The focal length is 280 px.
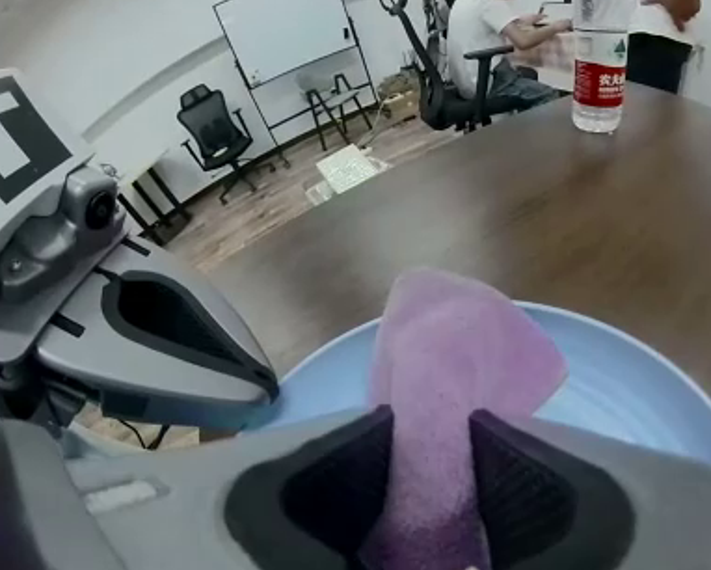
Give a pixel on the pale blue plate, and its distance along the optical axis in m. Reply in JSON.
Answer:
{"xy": [644, 379], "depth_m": 0.081}

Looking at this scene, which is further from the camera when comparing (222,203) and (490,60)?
(222,203)

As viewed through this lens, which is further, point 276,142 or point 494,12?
point 276,142

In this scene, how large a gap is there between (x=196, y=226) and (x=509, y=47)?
3.162 meters

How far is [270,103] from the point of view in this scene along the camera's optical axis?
277.9cm

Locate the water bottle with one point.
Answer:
(596, 32)

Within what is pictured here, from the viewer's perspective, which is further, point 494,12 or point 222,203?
point 222,203

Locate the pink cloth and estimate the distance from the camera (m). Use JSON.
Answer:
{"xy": [449, 358], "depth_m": 0.106}

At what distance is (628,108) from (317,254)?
19.69 inches

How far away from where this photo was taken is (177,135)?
286.5 centimetres

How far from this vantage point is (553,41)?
39.71 inches

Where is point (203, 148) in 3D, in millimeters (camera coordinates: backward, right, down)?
(-2826, -1707, -1437)

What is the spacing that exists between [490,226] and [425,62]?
5.181 ft

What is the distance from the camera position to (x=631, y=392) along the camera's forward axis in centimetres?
8.6

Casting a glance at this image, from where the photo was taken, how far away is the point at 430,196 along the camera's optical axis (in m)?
0.275

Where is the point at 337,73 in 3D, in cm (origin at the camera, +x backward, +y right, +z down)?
(-273.2, -30.4, -234.2)

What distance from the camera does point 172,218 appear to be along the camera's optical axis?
3.309m

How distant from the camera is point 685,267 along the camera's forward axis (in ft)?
0.365

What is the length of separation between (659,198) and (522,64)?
2.033 m

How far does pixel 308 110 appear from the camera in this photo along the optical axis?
289.9 cm
